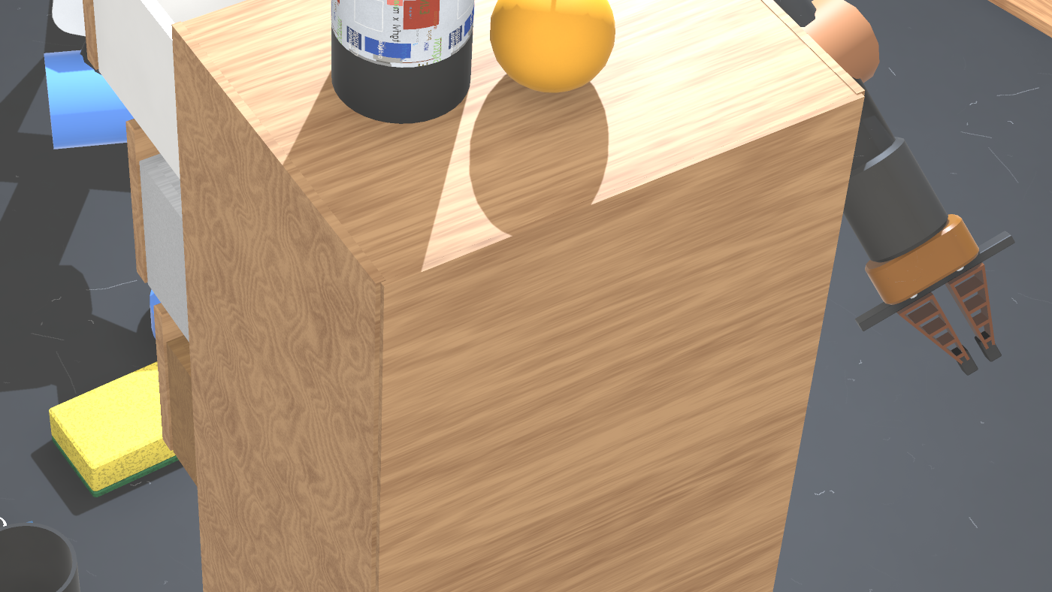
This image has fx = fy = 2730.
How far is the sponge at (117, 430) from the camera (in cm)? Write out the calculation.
Real span ≈ 7.6 cm
Opposite edges: (98, 387), (138, 477)
Span in the image = √((138 − 98)² + (477 − 387)²) = 98 px
Depth = focal length × real span / span in the image = 2730 × 7.6 / 98 = 211.7 cm
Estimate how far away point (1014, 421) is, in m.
2.11
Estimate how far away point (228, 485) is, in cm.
172.6
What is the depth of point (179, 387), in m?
1.78
